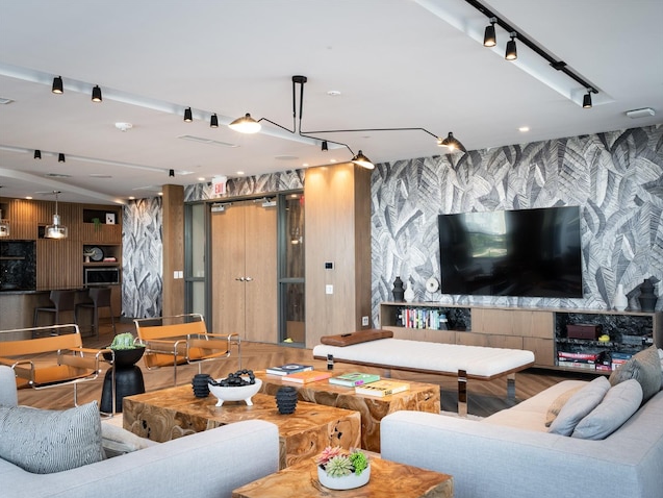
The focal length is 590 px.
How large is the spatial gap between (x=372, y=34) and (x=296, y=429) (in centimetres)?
251

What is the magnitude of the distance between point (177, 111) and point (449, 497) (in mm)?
4739

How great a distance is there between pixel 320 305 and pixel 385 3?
5886 mm

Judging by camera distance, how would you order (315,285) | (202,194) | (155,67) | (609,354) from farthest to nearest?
(202,194), (315,285), (609,354), (155,67)

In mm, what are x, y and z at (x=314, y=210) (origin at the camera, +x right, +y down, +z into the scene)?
(-251, -572, 8946)

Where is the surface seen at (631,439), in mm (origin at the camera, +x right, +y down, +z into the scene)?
(1168, 740, 2313)

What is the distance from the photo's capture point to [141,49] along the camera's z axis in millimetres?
4118

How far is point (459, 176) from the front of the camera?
7901 mm

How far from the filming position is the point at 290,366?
16.2 feet

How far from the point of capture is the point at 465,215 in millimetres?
7784

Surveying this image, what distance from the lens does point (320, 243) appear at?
889cm

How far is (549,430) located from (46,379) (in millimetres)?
3814

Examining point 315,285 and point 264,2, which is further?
point 315,285

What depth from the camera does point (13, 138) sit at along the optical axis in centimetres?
691

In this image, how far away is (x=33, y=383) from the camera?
15.0 feet

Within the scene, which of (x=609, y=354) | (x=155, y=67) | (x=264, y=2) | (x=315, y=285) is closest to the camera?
(x=264, y=2)

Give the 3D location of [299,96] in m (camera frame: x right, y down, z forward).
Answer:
(-0.29, -1.35, 5.25)

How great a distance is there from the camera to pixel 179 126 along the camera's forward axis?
6.40 m

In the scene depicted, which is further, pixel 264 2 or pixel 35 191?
pixel 35 191

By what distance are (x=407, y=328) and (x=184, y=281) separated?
16.3 feet

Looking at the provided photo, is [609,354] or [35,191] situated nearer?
[609,354]

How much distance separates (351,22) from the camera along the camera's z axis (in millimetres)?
3678

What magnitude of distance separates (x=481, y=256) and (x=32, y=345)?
5243mm
